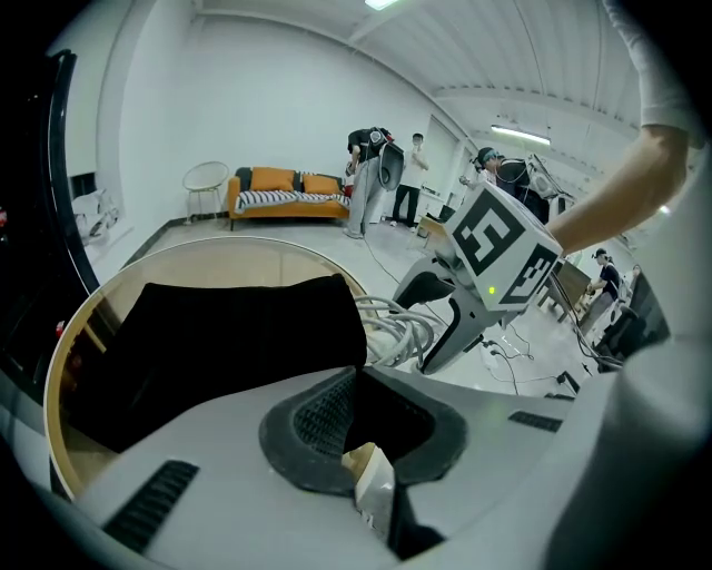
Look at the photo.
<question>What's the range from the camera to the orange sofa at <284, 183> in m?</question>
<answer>1.76</answer>
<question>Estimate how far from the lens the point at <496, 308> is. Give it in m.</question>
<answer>0.11</answer>
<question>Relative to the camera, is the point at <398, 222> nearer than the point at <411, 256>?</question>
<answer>no</answer>
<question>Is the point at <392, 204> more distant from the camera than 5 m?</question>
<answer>no</answer>
